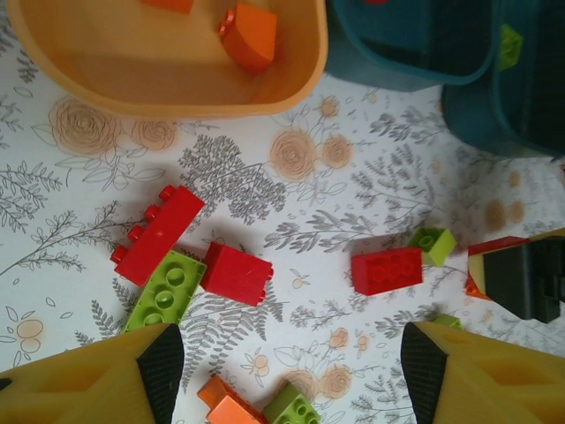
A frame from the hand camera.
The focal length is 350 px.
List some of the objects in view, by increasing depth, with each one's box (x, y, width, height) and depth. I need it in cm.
1. red toy brick: [110, 186, 94, 100], 20.8 cm
2. orange toy brick: [198, 375, 70, 49], 22.4 cm
3. orange plastic bin: [7, 0, 321, 118], 22.5 cm
4. red toy brick: [200, 242, 74, 65], 22.5 cm
5. orange toy brick: [219, 4, 58, 70], 22.7 cm
6. green toy brick: [124, 251, 83, 81], 23.1 cm
7. red toy brick: [351, 248, 72, 47], 28.7 cm
8. green toy brick: [409, 228, 47, 39], 30.6 cm
9. teal plastic bin: [326, 0, 173, 92], 32.2 cm
10. green toy brick: [500, 24, 24, 48], 35.7 cm
11. teal plastic bin: [443, 0, 122, 157], 39.9 cm

